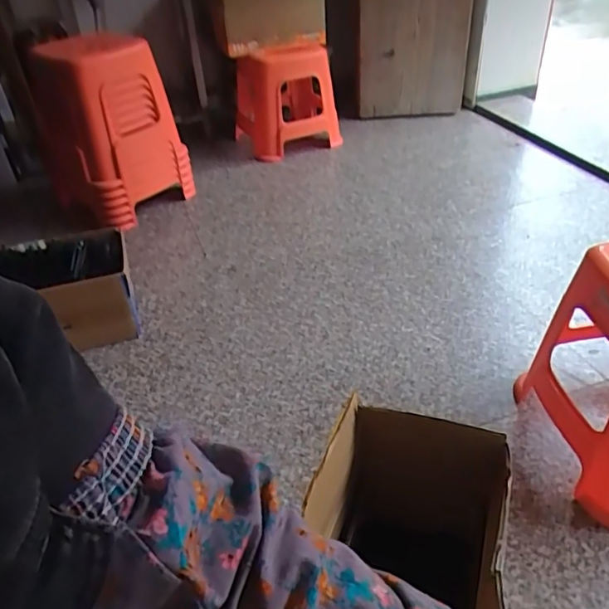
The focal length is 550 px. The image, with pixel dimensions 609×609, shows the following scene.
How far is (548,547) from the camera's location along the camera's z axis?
30.74 inches

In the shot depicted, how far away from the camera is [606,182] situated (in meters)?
1.592

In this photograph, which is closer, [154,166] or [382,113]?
[154,166]

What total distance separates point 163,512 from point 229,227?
4.189 feet

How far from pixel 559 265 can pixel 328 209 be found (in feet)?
1.951

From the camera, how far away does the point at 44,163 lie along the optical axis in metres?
1.494

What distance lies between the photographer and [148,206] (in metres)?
1.532

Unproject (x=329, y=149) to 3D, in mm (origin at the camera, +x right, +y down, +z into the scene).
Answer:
(78, -475, 1701)

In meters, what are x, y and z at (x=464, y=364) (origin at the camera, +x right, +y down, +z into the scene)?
(0.305, 0.115, 1.059)

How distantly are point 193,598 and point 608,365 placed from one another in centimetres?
104.3

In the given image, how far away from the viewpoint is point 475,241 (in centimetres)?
135.8

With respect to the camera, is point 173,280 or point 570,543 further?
point 173,280

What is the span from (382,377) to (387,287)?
26.7cm

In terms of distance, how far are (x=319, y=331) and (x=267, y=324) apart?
113 millimetres

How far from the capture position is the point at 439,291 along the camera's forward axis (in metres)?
1.243

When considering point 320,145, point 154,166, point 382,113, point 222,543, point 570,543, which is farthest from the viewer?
point 382,113

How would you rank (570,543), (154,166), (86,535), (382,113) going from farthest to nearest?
1. (382,113)
2. (154,166)
3. (570,543)
4. (86,535)

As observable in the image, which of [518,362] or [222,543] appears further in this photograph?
[518,362]

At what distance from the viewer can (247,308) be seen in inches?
48.10

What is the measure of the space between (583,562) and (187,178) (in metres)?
1.254

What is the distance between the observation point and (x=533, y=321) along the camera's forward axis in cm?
114.7

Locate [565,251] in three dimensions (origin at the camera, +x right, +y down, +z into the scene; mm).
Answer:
(647, -131, 1376)

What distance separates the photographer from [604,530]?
2.617 feet
